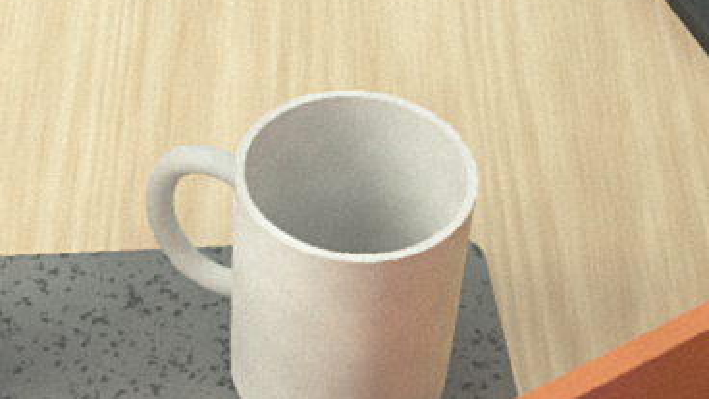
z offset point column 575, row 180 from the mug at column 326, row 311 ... 15.8 cm
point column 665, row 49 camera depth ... 76.1 cm
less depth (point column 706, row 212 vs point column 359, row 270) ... point column 359, row 270
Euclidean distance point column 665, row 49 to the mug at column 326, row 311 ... 28.5 cm
